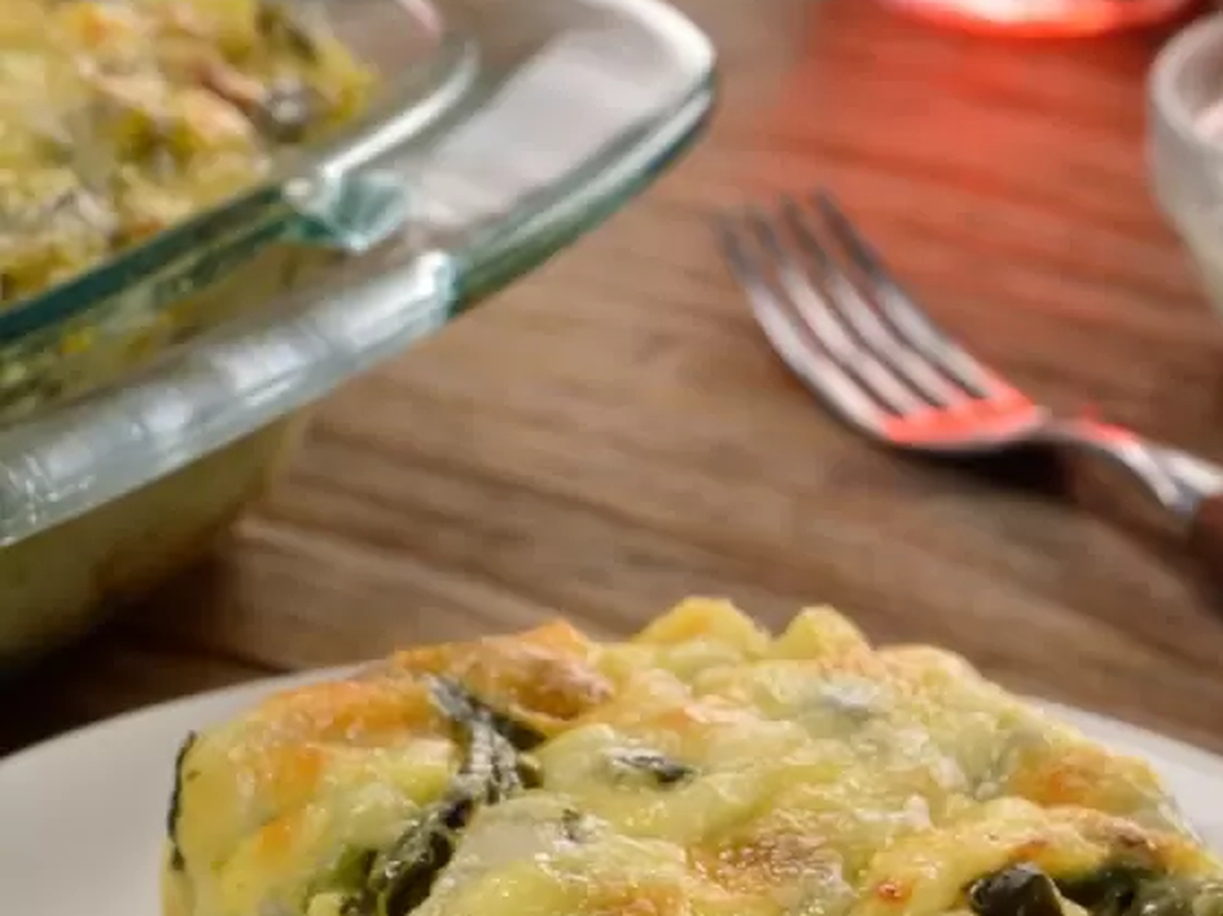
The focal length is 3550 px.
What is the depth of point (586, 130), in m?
0.373
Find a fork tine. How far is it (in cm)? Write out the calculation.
Position in the image: (794, 336)
Edges: (717, 218), (871, 434)
Size in pixels = sqrt((871 - 717)^2 + (434 - 218)^2) = 265 px
Physical size ≈ 3.3 cm
Distance = focal length * physical size / size in pixels = 3550 * 3.3 / 265 = 44.2 cm
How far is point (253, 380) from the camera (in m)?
0.328
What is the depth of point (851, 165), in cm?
50.9
